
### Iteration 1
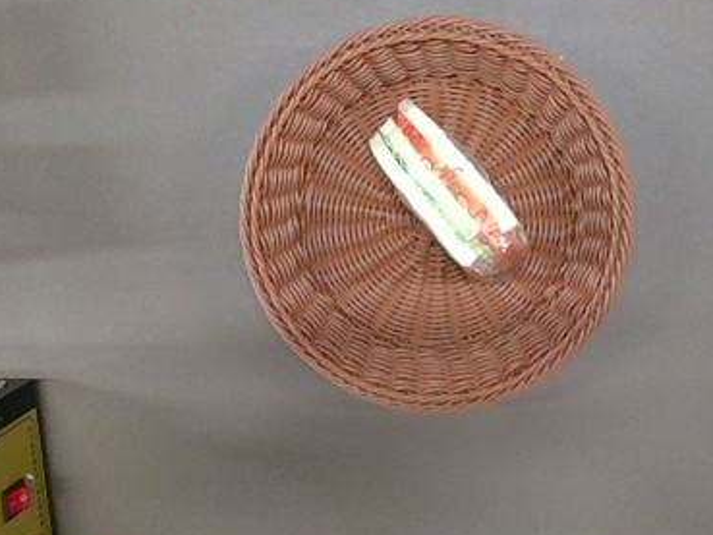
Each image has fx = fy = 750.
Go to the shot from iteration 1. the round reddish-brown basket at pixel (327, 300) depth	615 mm.
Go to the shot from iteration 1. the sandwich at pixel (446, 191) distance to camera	505 mm.

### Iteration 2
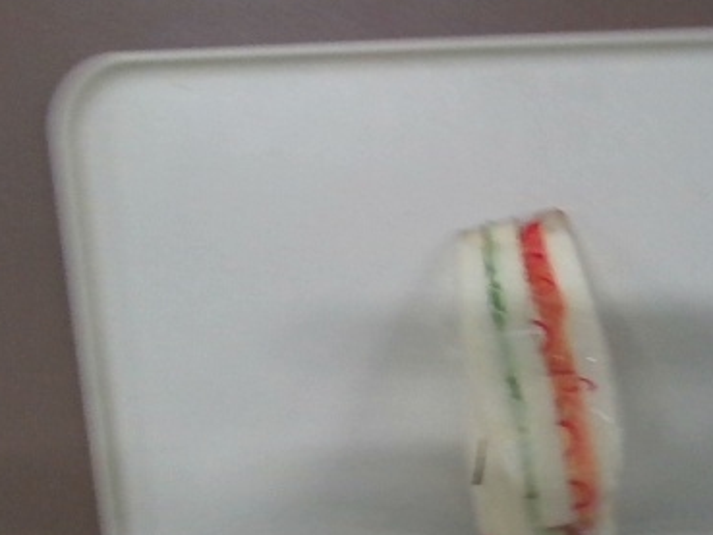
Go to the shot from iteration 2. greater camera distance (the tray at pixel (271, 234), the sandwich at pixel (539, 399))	The tray.

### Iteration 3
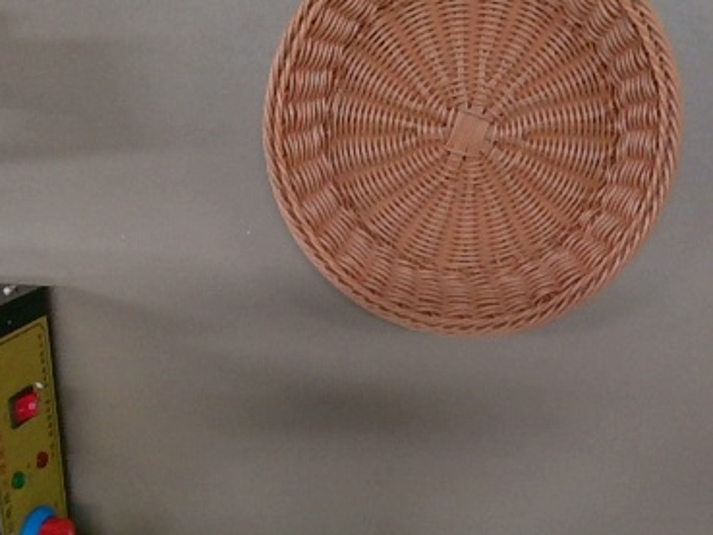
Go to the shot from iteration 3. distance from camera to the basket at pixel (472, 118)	567 mm.
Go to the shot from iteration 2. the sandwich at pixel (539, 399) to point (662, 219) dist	98 mm.
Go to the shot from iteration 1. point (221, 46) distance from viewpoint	610 mm.
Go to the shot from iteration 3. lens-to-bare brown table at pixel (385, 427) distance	641 mm.
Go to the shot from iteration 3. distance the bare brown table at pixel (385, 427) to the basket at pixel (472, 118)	268 mm.
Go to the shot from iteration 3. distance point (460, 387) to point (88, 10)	414 mm.
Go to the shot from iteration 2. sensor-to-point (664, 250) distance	318 mm.
